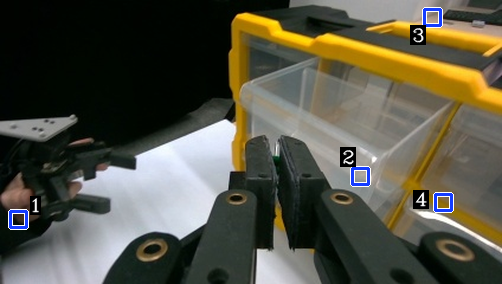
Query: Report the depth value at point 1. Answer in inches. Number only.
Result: 13.5
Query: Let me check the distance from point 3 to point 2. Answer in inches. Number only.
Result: 60.6
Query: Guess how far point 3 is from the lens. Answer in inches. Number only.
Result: 49.8
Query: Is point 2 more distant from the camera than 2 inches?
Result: yes
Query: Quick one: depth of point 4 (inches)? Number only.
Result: 8.5
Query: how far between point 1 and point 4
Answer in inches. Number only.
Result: 19.5
